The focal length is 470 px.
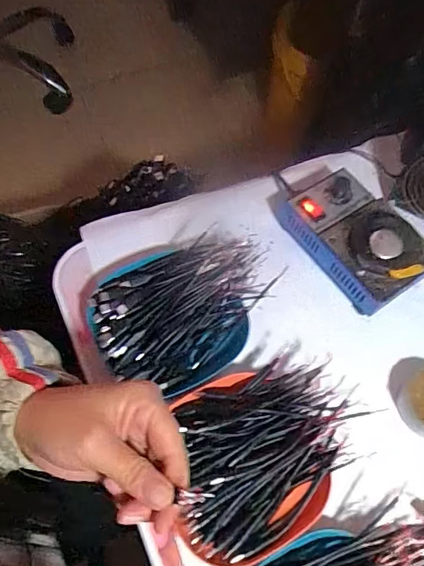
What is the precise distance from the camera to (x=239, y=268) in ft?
1.523

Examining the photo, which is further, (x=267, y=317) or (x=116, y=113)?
(x=116, y=113)

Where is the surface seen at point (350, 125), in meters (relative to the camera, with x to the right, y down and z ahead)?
(0.355, -0.404, 1.215)

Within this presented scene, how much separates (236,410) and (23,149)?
1.290m

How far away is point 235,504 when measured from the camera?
1.238 feet

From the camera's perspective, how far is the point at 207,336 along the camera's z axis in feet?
1.495

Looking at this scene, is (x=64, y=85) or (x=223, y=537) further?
(x=64, y=85)

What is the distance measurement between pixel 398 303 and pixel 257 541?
27.7cm

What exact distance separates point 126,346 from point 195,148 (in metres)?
1.177

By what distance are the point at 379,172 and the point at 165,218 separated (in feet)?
0.897

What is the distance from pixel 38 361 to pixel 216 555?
202mm

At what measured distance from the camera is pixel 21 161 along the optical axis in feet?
4.787

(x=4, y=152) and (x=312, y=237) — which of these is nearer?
(x=312, y=237)

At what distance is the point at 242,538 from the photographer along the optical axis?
372mm

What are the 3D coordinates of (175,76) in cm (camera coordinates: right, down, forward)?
(-10.0, -57.1, 130.9)

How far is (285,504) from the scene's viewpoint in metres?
0.391

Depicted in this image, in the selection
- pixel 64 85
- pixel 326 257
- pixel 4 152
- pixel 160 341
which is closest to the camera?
pixel 160 341

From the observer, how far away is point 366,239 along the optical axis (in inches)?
19.08

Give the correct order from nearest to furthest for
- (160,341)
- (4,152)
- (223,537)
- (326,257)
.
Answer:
(223,537) → (160,341) → (326,257) → (4,152)

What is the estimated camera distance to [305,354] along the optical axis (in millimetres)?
479

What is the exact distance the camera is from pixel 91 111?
1.347 meters

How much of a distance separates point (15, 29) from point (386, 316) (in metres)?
1.131

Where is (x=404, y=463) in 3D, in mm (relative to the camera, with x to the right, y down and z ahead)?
(175, 164, 433)
